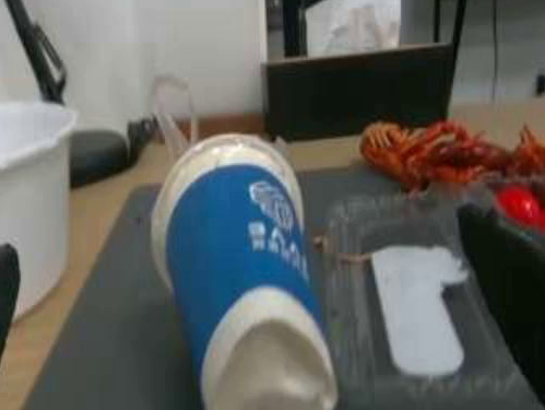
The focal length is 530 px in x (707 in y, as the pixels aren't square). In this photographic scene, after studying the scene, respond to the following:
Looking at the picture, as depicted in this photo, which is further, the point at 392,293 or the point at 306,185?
the point at 306,185

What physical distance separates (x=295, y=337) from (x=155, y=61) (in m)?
0.588

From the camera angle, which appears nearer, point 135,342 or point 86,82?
point 135,342

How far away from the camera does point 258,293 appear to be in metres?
0.225

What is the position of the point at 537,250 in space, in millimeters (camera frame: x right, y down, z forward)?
(46, 6, 102)

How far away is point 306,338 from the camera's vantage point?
223 mm

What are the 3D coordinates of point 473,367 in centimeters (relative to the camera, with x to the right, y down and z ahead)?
(9.8, 6.1, 28.3)

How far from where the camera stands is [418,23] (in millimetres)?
2746

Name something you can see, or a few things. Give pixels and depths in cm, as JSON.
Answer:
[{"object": "blue-white paper cup", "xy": [246, 301], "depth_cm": 22.4}]

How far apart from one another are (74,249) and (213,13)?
14.78 inches

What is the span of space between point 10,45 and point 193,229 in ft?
2.127

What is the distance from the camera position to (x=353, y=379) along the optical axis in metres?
0.271

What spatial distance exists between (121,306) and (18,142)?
189 millimetres

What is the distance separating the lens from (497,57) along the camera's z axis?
9.483ft

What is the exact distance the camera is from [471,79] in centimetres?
290.8

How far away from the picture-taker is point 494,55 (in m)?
2.863

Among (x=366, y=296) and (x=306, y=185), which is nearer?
(x=366, y=296)

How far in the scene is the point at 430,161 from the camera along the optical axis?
51.9 centimetres
